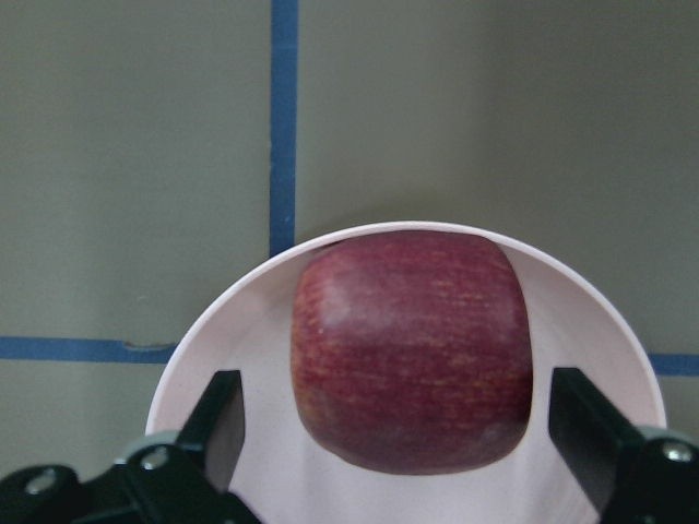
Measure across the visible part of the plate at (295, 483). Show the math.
Actual span: about 17.5 cm
Edge pixels: (164, 372), (652, 372)
Span in the image = 652 - 164 = 488 px
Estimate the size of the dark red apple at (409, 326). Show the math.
Actual span: about 6.7 cm
Edge pixels: (406, 232), (416, 473)
Span in the image = sqrt((416 - 406)^2 + (473 - 232)^2) = 241 px
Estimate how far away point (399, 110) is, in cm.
19.1
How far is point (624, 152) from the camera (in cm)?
19.6
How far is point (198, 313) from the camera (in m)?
0.206
